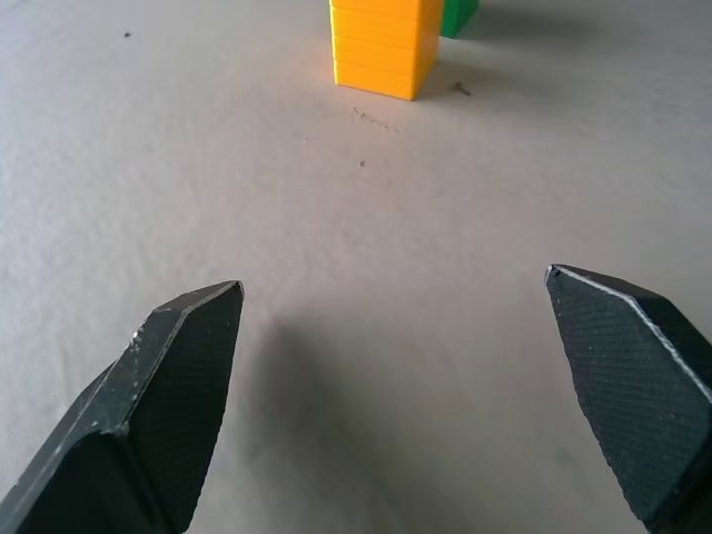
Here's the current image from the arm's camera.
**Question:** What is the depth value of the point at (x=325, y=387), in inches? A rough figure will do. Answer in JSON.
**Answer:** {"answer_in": 4}

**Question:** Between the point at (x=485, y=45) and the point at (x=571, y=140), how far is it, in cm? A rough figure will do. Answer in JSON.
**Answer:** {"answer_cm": 7}

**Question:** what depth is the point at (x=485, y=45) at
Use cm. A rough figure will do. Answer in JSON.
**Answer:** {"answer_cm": 18}

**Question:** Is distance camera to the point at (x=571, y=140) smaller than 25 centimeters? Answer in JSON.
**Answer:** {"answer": true}

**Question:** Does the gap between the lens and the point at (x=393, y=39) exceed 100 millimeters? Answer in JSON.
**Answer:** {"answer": true}

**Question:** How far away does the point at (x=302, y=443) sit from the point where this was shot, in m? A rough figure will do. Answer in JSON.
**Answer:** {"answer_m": 0.09}

